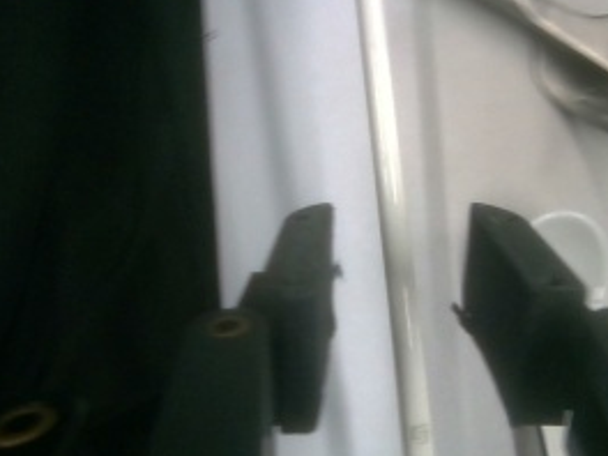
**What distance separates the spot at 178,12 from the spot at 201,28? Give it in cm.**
2.0cm

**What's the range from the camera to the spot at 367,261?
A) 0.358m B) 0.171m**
B

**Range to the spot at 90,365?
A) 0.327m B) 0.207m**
B

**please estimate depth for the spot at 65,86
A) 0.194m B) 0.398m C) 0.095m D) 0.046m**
A

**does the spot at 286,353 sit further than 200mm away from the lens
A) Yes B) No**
B

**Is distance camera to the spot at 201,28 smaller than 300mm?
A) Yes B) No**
A

